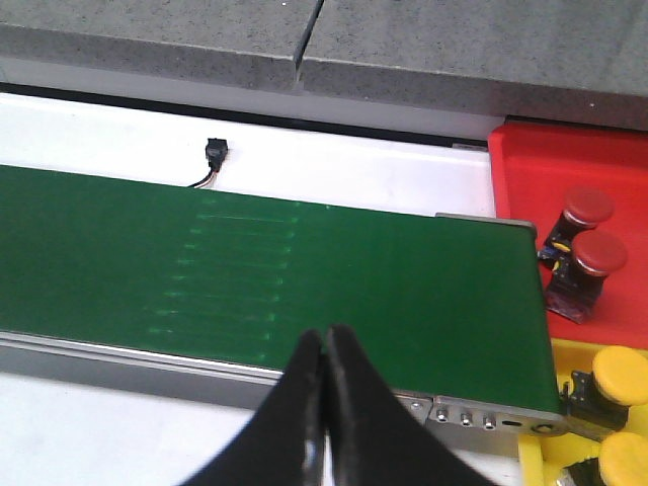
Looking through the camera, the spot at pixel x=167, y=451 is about 35.1cm away.
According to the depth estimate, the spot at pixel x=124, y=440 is 35.5cm from the camera.
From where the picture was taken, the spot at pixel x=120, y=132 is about 56.8cm away.
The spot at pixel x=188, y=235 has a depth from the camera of 38.3cm.
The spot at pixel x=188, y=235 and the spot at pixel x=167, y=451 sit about 15.4cm from each other.
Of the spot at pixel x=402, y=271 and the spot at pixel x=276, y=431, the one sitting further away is the spot at pixel x=402, y=271.
